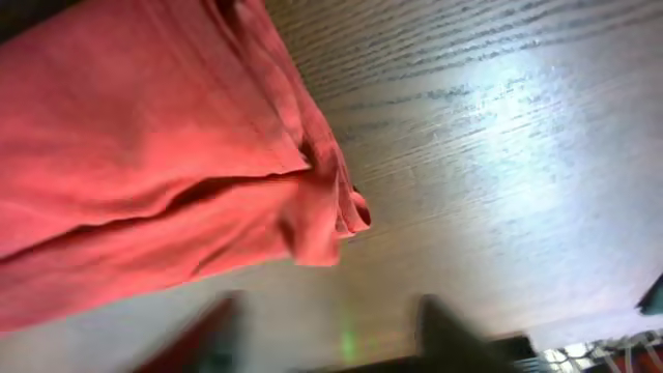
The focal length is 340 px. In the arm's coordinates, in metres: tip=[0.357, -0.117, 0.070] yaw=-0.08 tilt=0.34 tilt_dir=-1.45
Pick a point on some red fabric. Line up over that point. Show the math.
Red fabric: at (173, 175)
Spot straight below the gripper: (318, 171)
Error right in the picture: about -0.057 m
Error up in the picture: about 0.002 m
Picture right, in the arm's axes = (cos(yaw), sin(yaw)) = (cos(-0.08), sin(-0.08)) = (0.997, -0.080)
Picture up, in the arm's axes = (-sin(yaw), cos(yaw)) = (0.080, 0.997)
Move = error right * picture right + error up * picture up = -0.057 * (0.997, -0.080) + 0.002 * (0.080, 0.997) = (-0.057, 0.007) m
Target = tip + move = (0.357, -0.117) + (-0.057, 0.007) = (0.300, -0.110) m
Distance to move = sqrt((-0.057)^2 + 0.007^2) = 0.057 m
Already lined up (within 0.02 m)? 0.057 >= 0.02, so no
